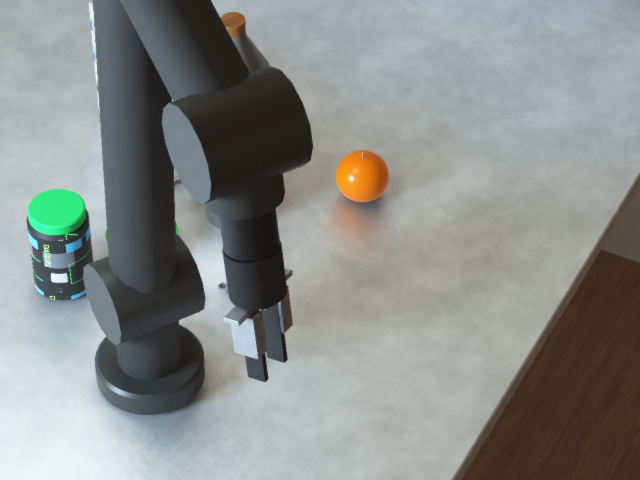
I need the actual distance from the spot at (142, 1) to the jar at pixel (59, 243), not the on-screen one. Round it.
They're about 2 feet apart.

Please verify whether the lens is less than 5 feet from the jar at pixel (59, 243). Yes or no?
No

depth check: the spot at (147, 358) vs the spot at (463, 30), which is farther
Looks like the spot at (463, 30).

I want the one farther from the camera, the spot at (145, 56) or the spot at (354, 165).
The spot at (354, 165), I'd say.

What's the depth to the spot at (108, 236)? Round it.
8 feet from the camera.

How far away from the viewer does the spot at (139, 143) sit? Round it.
Maybe 7 feet.

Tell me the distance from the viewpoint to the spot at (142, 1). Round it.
The depth is 6 feet.

